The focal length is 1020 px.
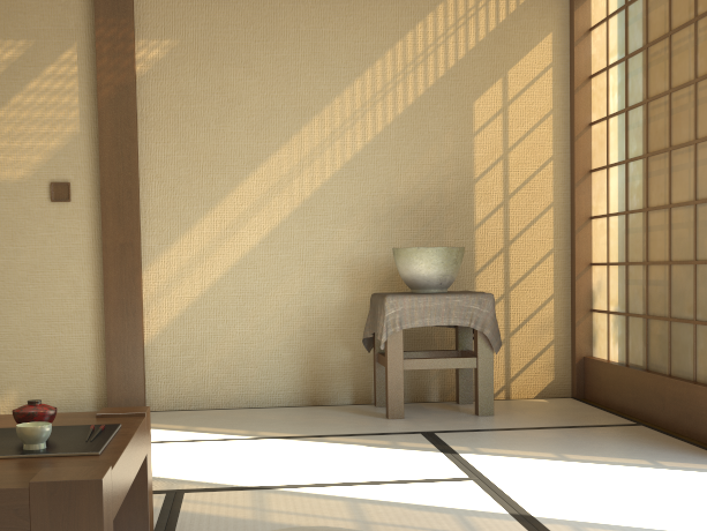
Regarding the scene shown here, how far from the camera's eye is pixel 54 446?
2.22m

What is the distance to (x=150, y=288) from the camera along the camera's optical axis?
536 centimetres

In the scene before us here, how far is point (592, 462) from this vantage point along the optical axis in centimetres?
369

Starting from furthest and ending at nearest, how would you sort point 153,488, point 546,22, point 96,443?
point 546,22, point 153,488, point 96,443

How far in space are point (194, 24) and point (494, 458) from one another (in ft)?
9.43

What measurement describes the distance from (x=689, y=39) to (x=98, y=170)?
9.63 ft

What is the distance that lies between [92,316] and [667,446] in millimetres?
2957

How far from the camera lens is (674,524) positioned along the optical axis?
2.78 meters

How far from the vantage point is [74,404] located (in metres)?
5.32

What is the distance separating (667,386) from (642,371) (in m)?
0.29

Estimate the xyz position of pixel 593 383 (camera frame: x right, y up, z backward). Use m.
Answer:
(1.27, -0.63, -5.39)

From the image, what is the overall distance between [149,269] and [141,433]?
2881mm

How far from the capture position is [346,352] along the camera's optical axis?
548 cm

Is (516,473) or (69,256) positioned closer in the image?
(516,473)

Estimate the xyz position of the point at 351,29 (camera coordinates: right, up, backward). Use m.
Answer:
(-0.01, 1.24, -5.49)

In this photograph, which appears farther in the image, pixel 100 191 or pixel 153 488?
pixel 100 191

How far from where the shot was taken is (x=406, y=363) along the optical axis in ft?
16.0

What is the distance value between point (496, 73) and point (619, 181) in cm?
94

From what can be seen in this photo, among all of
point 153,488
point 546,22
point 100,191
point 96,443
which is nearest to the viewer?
point 96,443

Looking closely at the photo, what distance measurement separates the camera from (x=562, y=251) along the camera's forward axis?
5607mm

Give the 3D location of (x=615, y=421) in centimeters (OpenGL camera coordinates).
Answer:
(120, -71, -463)

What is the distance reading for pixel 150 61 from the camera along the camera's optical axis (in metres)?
5.37

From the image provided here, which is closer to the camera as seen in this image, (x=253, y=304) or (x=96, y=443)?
(x=96, y=443)
